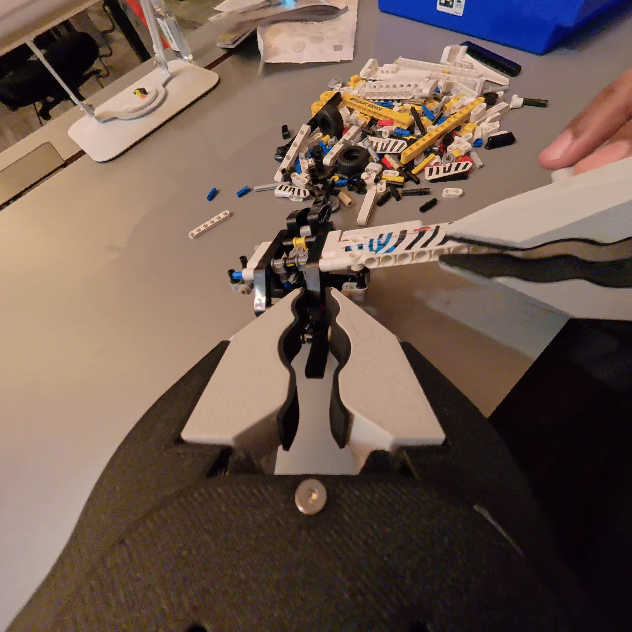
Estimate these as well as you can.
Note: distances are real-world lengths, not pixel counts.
Input: I'd like to know the distance between the spot at column 388, row 292 and the spot at column 439, row 543.
Output: 175 millimeters
Input: Can you tell how far the spot at column 530, row 214 is from the camera?
Output: 94 millimeters
Input: Less than 190 millimeters between the lens and the spot at column 449, row 266? Write 1 for yes and 0 for no.
Output: 1
Input: Could you work out the distance between the spot at column 19, row 1 and the spot at column 566, row 49?
Output: 540 millimeters
Input: distance the spot at column 530, row 214 and the spot at column 49, row 26
Output: 468 millimeters
Input: Where along the depth axis is the spot at column 49, row 26, counting from the camera?
Output: 270 millimeters
